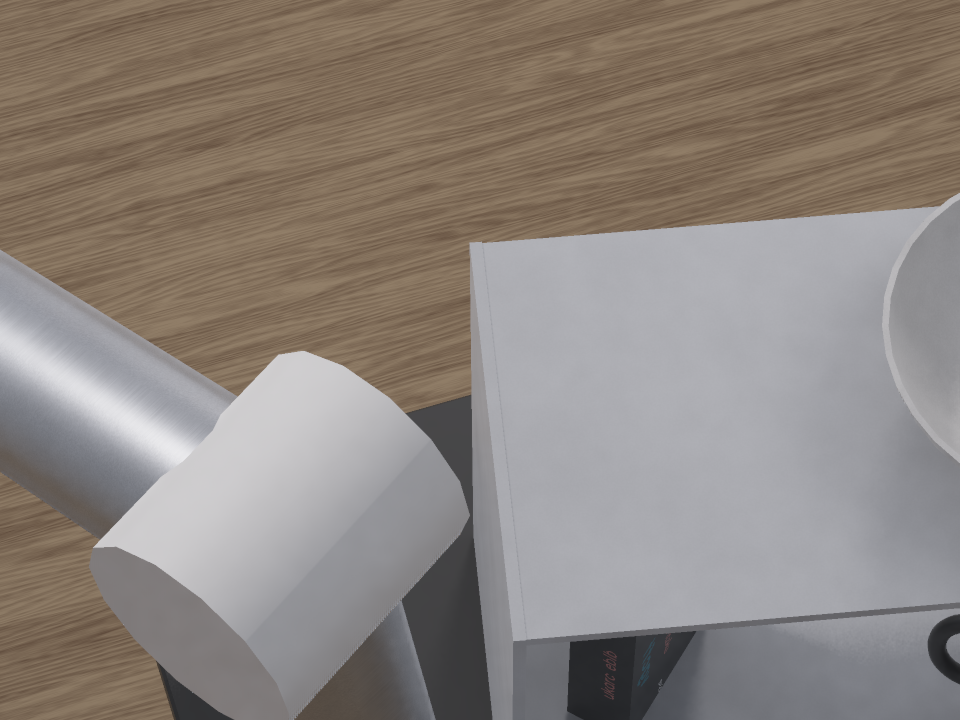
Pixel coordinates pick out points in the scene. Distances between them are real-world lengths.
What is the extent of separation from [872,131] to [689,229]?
1368 mm

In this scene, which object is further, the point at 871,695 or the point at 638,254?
the point at 871,695

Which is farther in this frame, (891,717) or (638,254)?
(891,717)

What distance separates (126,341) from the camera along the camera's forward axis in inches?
51.81

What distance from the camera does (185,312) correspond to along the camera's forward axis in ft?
9.231

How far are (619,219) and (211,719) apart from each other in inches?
46.20

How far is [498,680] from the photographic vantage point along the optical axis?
164.8 cm

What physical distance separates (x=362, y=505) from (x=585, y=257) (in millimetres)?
360

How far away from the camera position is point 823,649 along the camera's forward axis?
1.778 meters

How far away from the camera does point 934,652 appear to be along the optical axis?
171.9cm

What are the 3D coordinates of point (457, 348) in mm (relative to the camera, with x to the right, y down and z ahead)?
(-19, -10, 2794)

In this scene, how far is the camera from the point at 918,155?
2896mm

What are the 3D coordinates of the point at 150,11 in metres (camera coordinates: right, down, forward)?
(-0.302, -0.319, 2.983)

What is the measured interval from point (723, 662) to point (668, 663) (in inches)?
1.53

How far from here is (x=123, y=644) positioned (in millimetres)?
2649

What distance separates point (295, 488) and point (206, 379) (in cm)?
10.0

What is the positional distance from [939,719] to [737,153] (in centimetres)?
120.3

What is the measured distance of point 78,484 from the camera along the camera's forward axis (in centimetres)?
128.7

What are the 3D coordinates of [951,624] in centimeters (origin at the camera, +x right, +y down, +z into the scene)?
(24.5, 13.7, 169.2)

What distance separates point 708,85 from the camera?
2.937 metres

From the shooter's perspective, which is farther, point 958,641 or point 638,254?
point 958,641

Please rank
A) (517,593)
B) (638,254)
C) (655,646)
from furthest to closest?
(655,646), (638,254), (517,593)

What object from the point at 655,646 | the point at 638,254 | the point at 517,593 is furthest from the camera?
the point at 655,646
